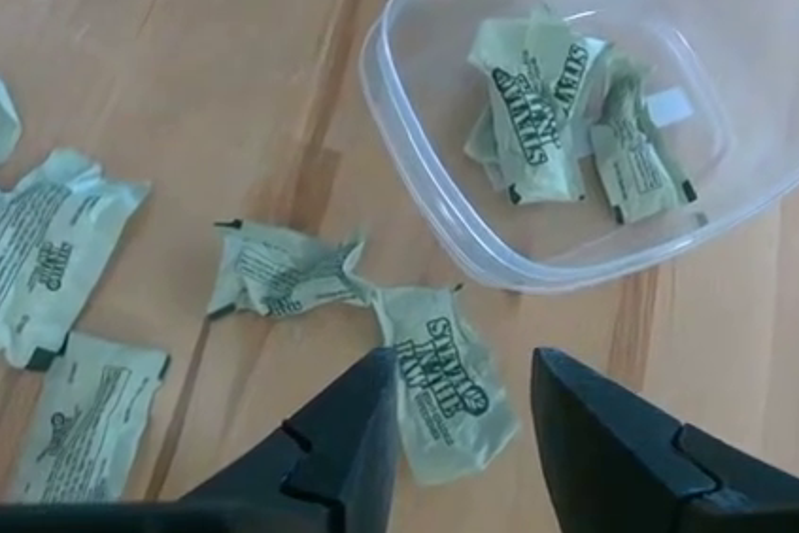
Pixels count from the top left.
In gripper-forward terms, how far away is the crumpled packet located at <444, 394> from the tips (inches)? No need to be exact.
Something like 2 inches.

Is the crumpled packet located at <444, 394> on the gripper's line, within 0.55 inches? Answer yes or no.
No.

